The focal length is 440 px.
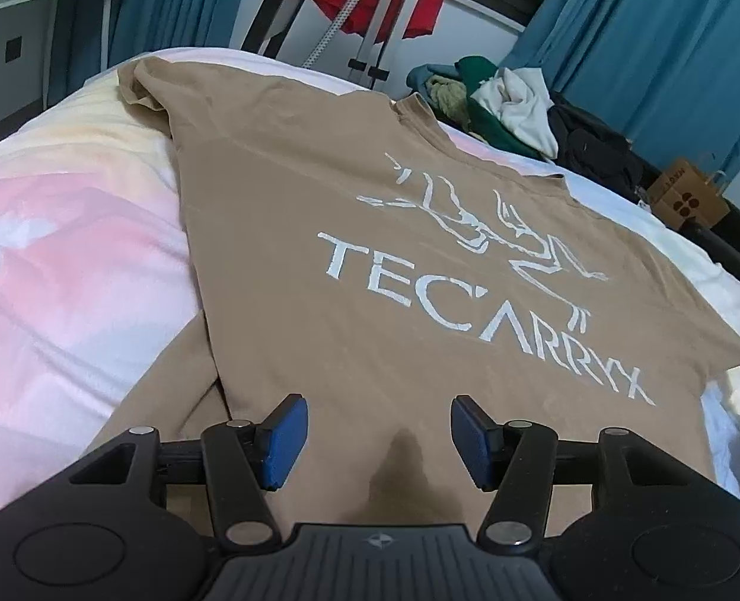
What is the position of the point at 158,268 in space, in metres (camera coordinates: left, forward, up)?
(0.113, 0.219, 0.017)

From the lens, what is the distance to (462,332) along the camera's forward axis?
0.271m

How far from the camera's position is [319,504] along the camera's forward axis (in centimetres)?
16.2

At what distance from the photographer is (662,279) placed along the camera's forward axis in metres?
0.434

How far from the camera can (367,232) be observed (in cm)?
31.0

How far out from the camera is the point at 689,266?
618mm

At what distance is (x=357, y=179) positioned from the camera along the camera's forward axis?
0.359 m

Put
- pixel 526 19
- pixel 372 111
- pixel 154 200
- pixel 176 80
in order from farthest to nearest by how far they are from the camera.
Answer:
pixel 526 19
pixel 372 111
pixel 176 80
pixel 154 200

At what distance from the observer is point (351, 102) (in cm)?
43.3

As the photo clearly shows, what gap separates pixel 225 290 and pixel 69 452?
116mm

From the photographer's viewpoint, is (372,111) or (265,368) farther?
(372,111)

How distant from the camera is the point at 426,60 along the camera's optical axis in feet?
4.812

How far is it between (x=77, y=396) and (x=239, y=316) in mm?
90

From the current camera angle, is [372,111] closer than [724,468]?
No

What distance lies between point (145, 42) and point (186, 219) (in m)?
1.598

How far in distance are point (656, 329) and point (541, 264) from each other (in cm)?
13.8

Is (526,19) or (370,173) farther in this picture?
(526,19)

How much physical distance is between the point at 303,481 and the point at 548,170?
574 millimetres

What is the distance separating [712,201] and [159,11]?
229.2 cm

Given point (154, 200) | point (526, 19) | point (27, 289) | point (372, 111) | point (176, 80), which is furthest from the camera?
point (526, 19)

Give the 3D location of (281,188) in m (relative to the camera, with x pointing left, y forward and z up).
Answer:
(0.063, 0.306, 0.080)

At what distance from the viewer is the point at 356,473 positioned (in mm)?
177

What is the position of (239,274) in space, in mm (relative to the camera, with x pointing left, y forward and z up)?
(71, 234, 14)
